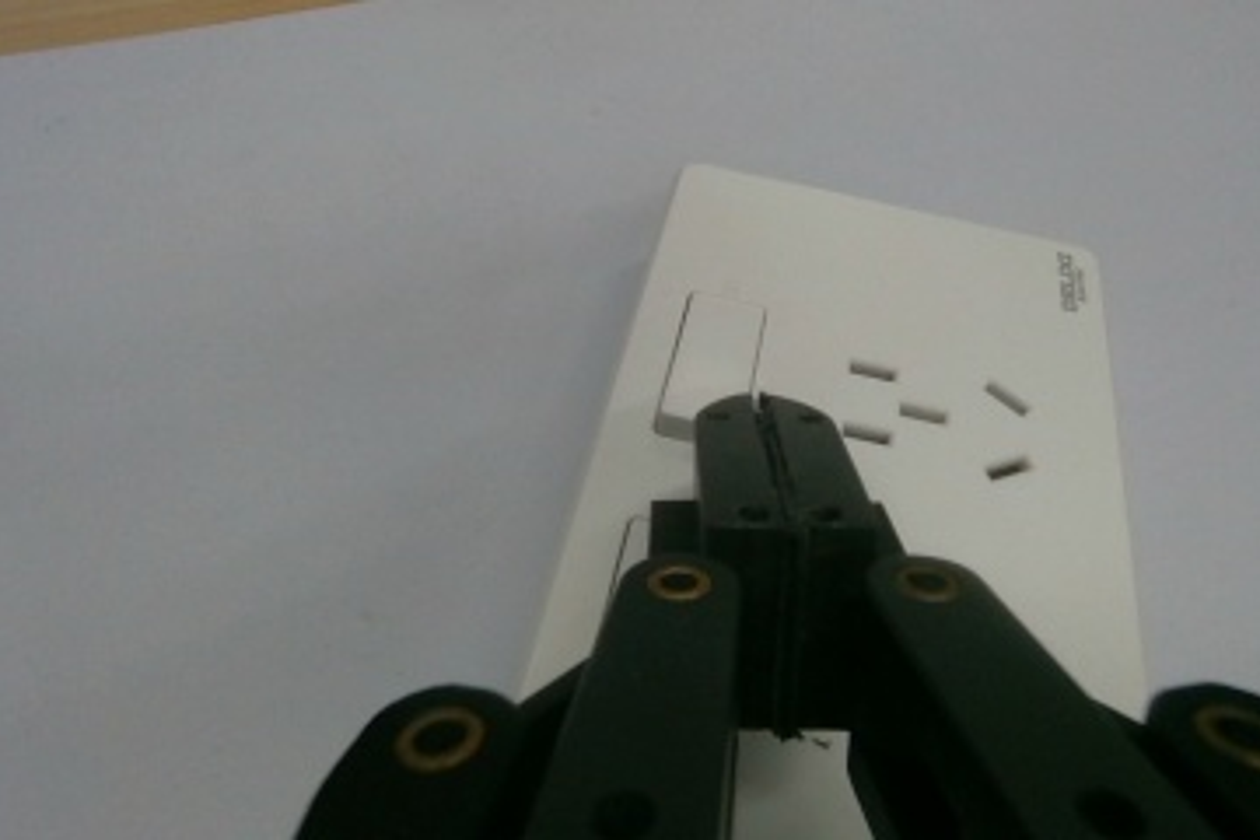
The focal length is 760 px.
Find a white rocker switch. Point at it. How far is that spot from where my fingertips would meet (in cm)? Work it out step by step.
Where the fingertips would meet: at (744, 470), depth ~ 11.4 cm
White rocker switch: at (712, 362), depth ~ 12.6 cm
Forward = object depth - fingertip depth = 12.6 - 11.4 = 1.2 cm
Right of the fingertips ~ -0.4 cm
Down from the fingertips ~ -1.7 cm
Distance = sqrt(forward**2 + right**2 + down**2) = sqrt(1.2**2 + (-0.4)**2 + (-1.7)**2) = 2.1 cm
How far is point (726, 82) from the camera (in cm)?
20.6
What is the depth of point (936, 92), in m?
0.21
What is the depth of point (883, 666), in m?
0.07
